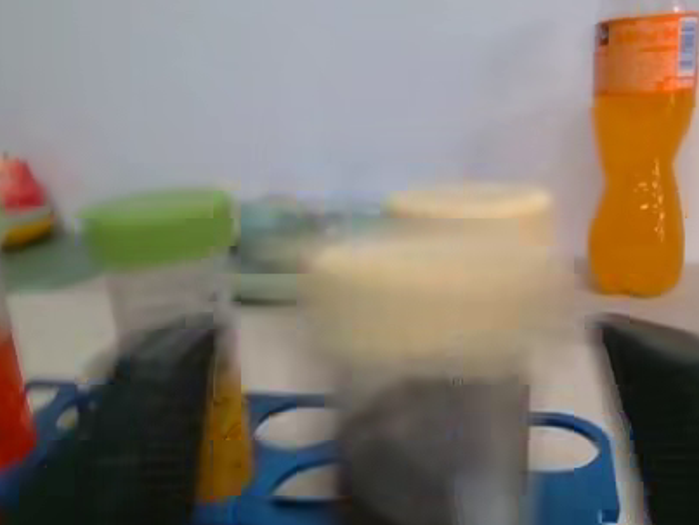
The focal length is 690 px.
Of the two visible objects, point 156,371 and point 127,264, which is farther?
point 127,264

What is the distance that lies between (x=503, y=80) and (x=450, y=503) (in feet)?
1.633

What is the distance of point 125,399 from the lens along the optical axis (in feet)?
0.249

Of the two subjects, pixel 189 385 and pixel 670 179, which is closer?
pixel 189 385

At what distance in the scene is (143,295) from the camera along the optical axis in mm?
148

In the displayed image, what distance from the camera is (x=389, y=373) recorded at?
3.26 inches

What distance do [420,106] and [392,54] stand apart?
0.158 ft

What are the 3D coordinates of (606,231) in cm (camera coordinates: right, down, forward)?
(17.2, -2.0, 45.7)

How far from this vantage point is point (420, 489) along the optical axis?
0.269ft

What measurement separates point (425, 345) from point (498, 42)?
495 millimetres

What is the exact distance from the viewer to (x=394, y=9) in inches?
22.04

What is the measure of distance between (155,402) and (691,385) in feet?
0.201

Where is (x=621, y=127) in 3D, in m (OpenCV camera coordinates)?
(0.169, -0.084, 0.429)

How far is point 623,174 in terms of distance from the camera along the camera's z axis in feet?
1.443

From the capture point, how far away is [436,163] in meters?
0.575

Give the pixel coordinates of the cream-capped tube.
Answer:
(431, 460)

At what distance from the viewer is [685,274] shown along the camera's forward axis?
494 mm

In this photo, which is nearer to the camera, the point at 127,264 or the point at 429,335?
the point at 429,335
